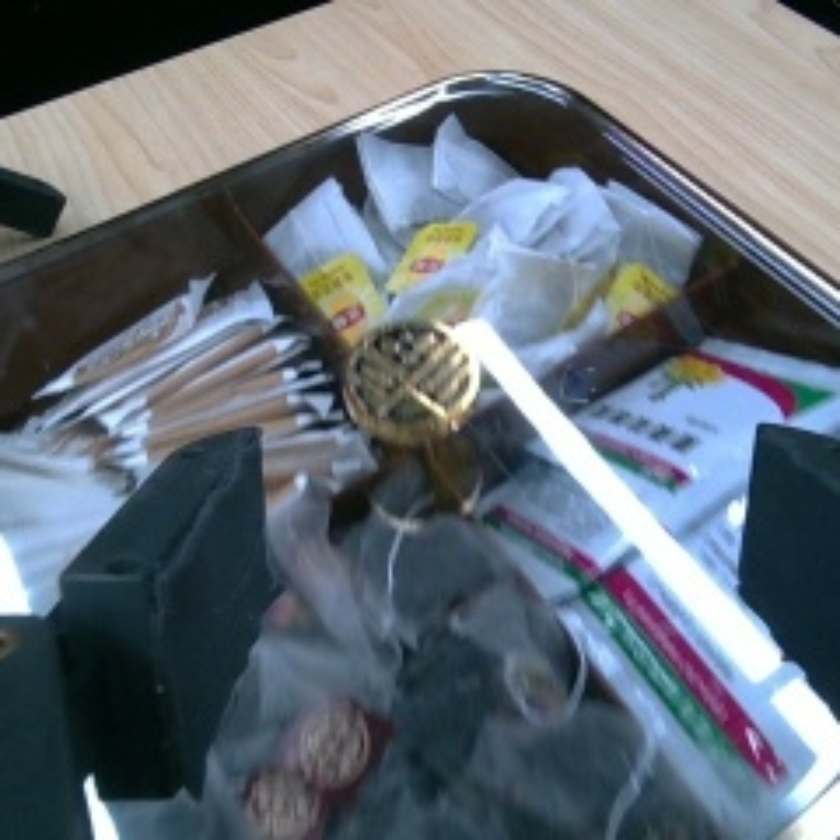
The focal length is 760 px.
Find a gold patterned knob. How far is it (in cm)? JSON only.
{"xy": [411, 379], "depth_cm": 17.9}
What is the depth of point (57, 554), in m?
0.193
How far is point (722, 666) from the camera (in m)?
0.175
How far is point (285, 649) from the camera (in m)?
0.174
